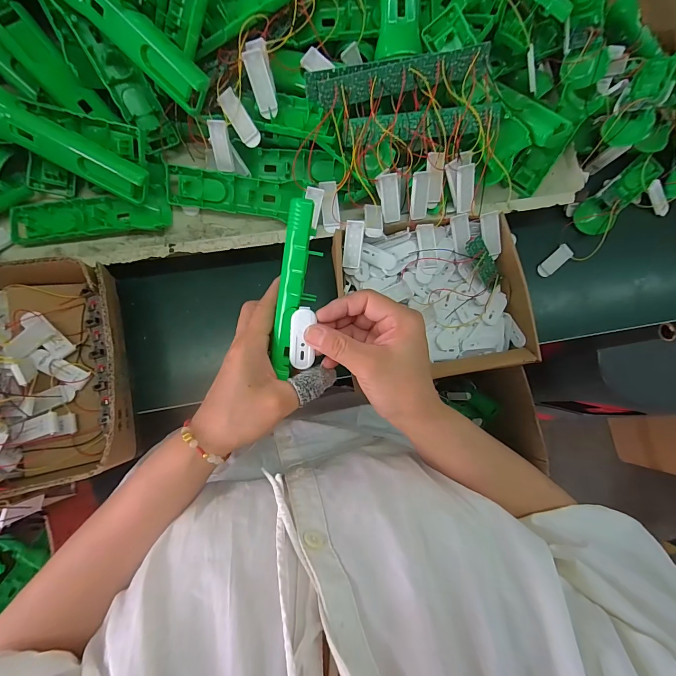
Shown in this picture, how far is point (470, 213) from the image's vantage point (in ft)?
1.298

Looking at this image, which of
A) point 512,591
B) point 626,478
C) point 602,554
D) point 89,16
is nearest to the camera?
point 512,591

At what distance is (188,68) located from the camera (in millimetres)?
318

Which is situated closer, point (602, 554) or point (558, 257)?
point (602, 554)

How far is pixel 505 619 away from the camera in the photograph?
176mm

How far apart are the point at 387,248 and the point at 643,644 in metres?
0.350

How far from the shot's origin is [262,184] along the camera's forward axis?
1.255 ft

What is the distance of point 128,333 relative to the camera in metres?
0.394

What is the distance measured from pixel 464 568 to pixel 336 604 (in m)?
0.076

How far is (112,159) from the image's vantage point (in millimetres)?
336

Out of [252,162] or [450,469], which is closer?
[450,469]

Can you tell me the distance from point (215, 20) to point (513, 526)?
50.0 cm

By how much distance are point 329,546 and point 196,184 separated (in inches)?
14.75

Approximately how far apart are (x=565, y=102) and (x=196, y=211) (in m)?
0.456

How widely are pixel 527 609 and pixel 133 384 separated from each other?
0.401 m

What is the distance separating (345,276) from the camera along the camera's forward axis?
0.394m

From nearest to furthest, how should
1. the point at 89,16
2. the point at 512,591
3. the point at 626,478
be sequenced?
the point at 512,591
the point at 89,16
the point at 626,478

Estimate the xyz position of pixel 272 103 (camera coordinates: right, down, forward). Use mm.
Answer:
(-67, -238, 349)

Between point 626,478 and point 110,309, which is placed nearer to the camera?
point 110,309

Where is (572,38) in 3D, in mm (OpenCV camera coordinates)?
(269, -343, 394)

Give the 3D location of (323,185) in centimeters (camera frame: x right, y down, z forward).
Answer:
(-1.6, -17.1, 38.5)

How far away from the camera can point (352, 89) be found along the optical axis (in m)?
0.337

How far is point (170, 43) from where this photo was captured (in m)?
0.313
